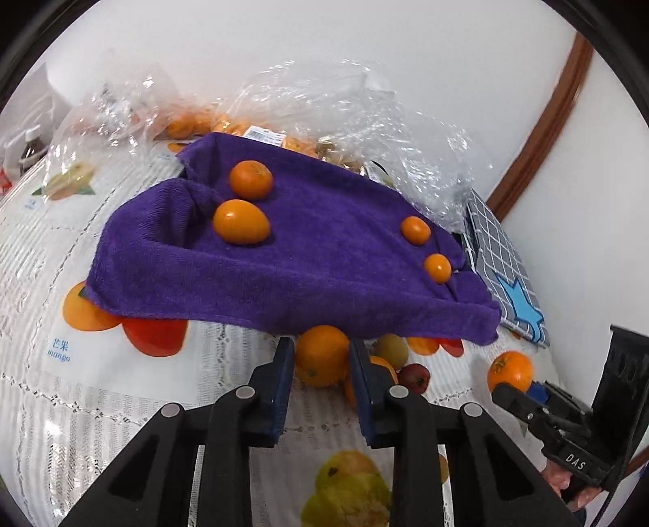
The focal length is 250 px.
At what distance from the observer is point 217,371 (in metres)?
0.12

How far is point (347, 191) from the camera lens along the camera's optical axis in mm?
309

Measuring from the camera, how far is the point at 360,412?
0.08 m

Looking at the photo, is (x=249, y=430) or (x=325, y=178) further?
(x=325, y=178)

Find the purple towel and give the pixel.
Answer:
(308, 267)

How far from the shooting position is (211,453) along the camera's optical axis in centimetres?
5.1

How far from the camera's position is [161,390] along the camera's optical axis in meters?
0.09

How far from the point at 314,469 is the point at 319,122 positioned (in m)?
0.42

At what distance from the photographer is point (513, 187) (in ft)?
1.70

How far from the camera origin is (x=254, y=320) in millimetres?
140

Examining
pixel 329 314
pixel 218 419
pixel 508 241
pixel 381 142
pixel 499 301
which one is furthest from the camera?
pixel 508 241

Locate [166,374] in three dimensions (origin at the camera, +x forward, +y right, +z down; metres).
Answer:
(0.101, -0.076, 0.046)

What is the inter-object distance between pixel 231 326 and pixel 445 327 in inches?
7.02

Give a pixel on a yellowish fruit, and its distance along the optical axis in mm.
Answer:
(390, 350), 153 mm

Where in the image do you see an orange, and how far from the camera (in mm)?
(321, 354), 121 mm

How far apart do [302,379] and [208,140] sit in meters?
0.24

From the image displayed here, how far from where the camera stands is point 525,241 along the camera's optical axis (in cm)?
50.9

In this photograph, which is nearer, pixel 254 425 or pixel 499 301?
pixel 254 425

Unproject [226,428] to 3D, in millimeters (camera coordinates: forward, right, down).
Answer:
(61, -28, 44)

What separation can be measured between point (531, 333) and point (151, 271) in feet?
1.56
